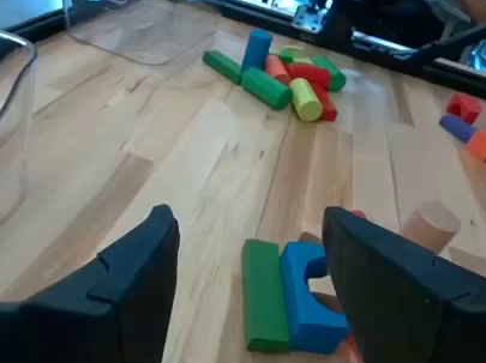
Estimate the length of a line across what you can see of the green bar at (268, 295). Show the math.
Physical size ≈ 2.5 cm
Endpoints: (243, 297), (283, 295)
Size in pixels = √((283 − 243)² + (297 − 295)²) = 40 px
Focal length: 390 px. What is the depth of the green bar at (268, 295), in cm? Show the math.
Depth = focal length × physical size / size in pixels = 390 × 2.5 / 40 = 24.4 cm
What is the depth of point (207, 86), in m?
0.487
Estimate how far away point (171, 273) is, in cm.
9.1
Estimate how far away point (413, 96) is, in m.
0.616
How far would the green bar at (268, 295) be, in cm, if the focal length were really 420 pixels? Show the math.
Depth = focal length × physical size / size in pixels = 420 × 2.5 / 40 = 26.2 cm
